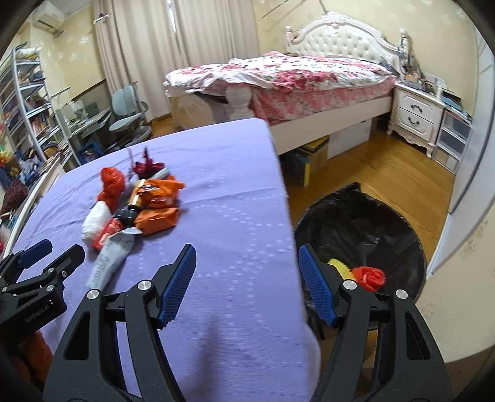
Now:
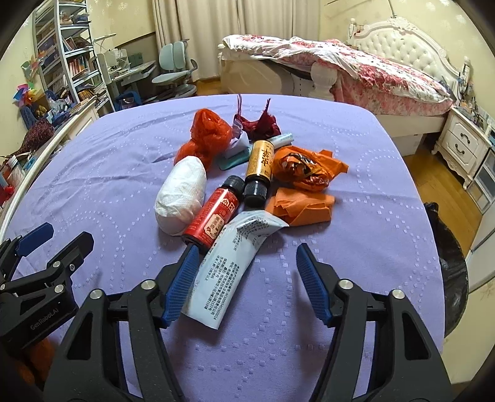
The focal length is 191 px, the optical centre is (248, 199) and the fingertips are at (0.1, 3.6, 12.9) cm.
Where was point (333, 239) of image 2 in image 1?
[172, 239]
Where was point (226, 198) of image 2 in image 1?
[113, 223]
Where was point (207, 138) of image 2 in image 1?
[109, 187]
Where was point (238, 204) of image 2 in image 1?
[122, 225]
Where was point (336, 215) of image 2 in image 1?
[181, 221]
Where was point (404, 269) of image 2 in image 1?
[230, 255]
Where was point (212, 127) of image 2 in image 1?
[109, 179]
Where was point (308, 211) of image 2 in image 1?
[150, 222]
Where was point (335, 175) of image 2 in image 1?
[173, 192]
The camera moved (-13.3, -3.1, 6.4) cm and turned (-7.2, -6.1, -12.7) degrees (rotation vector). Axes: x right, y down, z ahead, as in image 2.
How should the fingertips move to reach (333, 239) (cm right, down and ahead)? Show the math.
Same point in image 1: (172, 239)
Lens distortion: too large to triangulate
Depth by eye ≈ 13.9 cm
Right of the camera ≈ 6.7 cm
Down from the camera ≈ 3.2 cm
From the fingertips = (right, down, depth) - fingertips = (6.7, 3.2, 13.9) - (0.1, 3.6, 12.9) = (6.6, -0.4, 1.0) cm
Is that point where the fingertips would close? no
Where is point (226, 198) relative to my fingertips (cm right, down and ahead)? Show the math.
Same point in image 1: (113, 223)
Lens distortion: too large to triangulate
Depth by eye ≈ 15.0 cm
Right of the camera = (x - centre x) * depth / focal length = (226 - 248) * 15.0 / 191 = -1.7 cm
Down from the camera = (y - centre y) * depth / focal length = (198 - 199) * 15.0 / 191 = -0.1 cm
From the fingertips = (right, down, depth) - fingertips = (-1.7, -0.1, 15.0) - (0.1, 3.6, 12.9) = (-1.8, -3.7, 2.1) cm
Is that point where the fingertips would close? no
